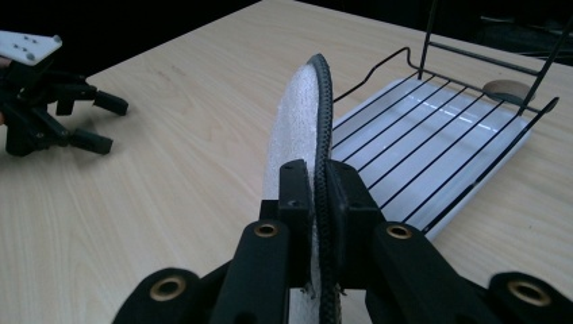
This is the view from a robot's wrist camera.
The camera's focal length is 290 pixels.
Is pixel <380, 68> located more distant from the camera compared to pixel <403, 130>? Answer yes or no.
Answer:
yes
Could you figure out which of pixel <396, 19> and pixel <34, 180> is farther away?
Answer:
pixel <396, 19>
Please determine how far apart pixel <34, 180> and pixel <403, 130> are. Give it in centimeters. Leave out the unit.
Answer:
43.6
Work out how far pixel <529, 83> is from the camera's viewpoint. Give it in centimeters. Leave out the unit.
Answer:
32.9
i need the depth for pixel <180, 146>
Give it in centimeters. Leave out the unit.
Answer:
35.1
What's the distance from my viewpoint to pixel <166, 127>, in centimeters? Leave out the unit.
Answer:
38.4
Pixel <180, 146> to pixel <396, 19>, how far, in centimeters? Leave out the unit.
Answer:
119.0
